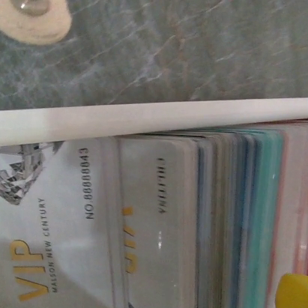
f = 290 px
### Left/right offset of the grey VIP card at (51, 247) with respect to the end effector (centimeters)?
left 2.8

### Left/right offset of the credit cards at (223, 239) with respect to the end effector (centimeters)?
right 3.1

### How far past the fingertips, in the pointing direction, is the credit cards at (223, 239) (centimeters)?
1.0

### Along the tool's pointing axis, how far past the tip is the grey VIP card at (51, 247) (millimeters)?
14

